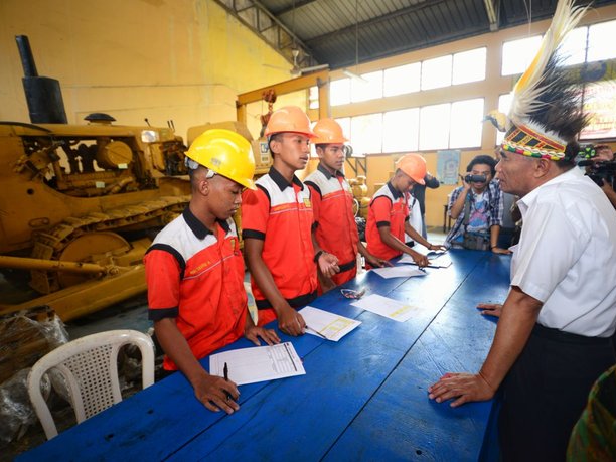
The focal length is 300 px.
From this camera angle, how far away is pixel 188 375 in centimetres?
121

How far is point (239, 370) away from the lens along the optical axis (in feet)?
4.26

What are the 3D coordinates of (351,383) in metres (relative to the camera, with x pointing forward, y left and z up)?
(1.22, -0.18, -0.62)

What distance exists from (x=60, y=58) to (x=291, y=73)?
8781mm

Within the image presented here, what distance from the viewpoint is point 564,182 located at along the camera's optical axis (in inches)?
46.0

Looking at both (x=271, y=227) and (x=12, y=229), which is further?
(x=12, y=229)

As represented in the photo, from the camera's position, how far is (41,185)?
4.03 meters

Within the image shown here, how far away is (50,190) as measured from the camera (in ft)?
13.6

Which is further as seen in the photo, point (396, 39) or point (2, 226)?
point (396, 39)

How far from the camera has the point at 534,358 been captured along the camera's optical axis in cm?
126

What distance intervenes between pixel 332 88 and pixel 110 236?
12.6 metres

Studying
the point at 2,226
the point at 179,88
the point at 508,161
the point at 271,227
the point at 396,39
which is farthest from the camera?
the point at 396,39

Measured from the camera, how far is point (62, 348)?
150 centimetres

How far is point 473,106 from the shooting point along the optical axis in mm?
10672

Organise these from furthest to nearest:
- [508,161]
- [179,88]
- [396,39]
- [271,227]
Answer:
[396,39] > [179,88] > [271,227] > [508,161]

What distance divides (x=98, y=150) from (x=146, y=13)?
6728mm

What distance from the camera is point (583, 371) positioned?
1.18m

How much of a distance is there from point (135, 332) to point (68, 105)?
28.6 ft

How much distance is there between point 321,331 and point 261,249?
25.9 inches

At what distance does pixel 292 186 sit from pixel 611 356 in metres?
1.84

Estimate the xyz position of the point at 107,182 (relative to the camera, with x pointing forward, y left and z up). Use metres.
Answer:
(4.99, 3.36, 0.81)

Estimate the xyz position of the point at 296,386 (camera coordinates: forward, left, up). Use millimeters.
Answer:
(1204, 47, -622)

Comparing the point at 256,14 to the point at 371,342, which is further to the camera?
the point at 256,14
